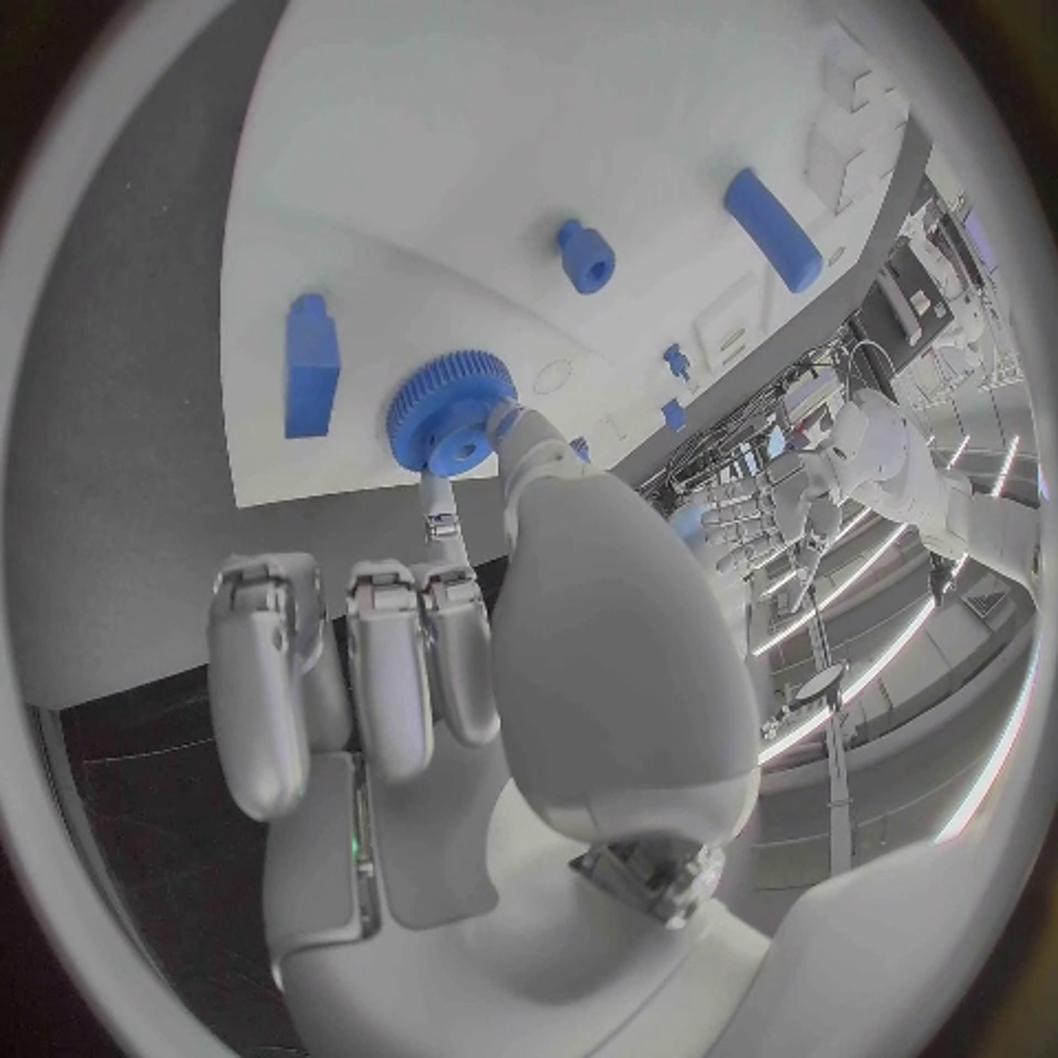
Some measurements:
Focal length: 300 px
### Length of the blue block at (311, 364) (millimetres)?
Around 32mm

### camera to the gear at (450, 411) distance pls
(Unit: millimetres)
Around 112mm

### Camera-to-small blue peg at (583, 252) range (millimetres)?
Around 62mm

